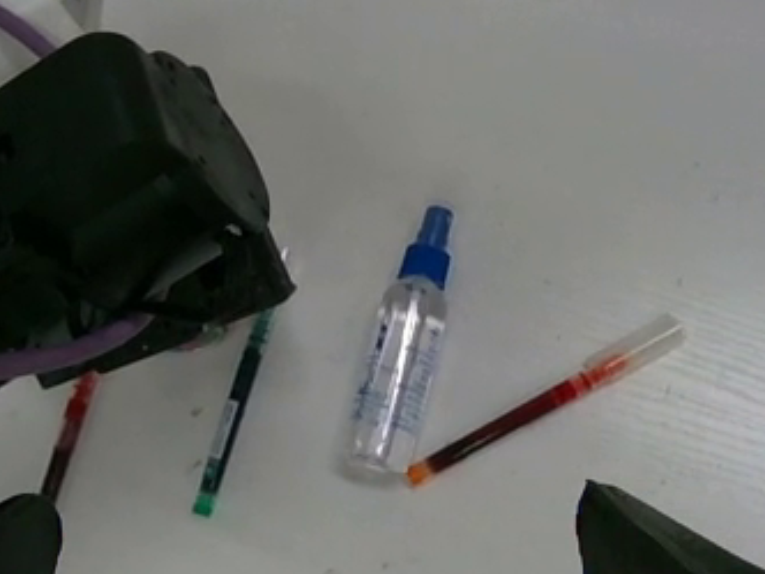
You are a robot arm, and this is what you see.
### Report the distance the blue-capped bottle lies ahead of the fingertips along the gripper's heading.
Around 0.188 m.

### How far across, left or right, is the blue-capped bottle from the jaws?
Right by 0.027 m.

